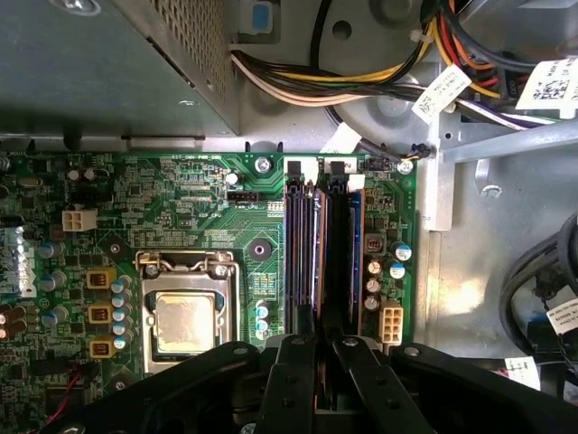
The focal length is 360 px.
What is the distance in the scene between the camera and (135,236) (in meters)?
0.184

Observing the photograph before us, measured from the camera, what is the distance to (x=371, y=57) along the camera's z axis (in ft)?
0.609

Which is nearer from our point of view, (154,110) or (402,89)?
(154,110)

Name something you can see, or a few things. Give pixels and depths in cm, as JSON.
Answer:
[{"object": "processor socket", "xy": [185, 316], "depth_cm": 18.3}, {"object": "green motherboard", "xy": [181, 208], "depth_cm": 18.3}]

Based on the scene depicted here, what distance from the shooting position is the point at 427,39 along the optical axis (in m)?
0.155

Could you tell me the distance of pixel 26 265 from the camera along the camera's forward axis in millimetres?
185

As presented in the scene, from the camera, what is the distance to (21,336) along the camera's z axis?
0.189 metres

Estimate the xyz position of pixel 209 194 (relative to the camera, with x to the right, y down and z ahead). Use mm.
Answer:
(-41, -13, 182)

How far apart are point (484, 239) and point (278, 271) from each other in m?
0.120

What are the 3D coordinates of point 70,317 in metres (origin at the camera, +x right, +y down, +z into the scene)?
(-0.116, 0.051, 0.188)

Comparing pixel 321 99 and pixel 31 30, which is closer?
pixel 31 30

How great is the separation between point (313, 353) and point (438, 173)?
0.122 meters

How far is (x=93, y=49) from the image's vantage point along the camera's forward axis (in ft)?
0.225

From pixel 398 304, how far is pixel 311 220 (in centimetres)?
7.0

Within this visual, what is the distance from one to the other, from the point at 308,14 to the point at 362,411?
0.182m

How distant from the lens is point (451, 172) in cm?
18.7

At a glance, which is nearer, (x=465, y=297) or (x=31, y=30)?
(x=31, y=30)

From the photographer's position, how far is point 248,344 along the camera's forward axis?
0.380ft
